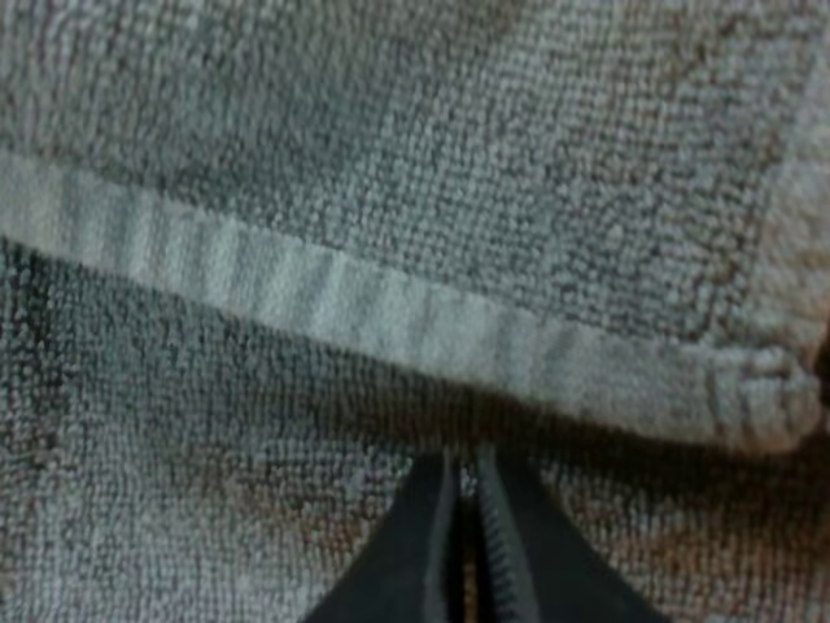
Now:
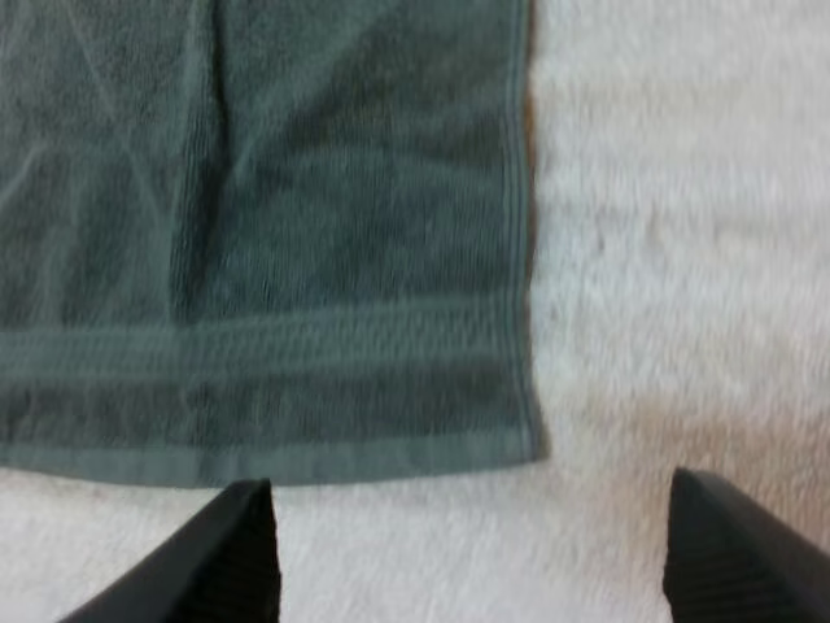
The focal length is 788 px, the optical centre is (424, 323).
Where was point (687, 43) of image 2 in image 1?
out of view
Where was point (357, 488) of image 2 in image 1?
out of view
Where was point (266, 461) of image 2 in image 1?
out of view
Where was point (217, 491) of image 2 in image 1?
out of view
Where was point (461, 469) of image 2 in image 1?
out of view
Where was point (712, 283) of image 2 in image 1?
out of view
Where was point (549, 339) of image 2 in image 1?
out of view
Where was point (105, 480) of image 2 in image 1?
out of view
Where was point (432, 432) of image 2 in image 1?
out of view
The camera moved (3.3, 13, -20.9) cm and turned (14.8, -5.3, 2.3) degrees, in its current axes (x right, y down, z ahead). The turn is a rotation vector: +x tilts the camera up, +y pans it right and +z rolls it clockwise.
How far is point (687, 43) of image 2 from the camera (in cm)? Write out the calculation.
In image 1: out of view, so can't triangulate
Estimated depth: about 28.7 cm
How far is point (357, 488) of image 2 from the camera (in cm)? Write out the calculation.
In image 1: out of view, so can't triangulate
Estimated depth: about 31.7 cm
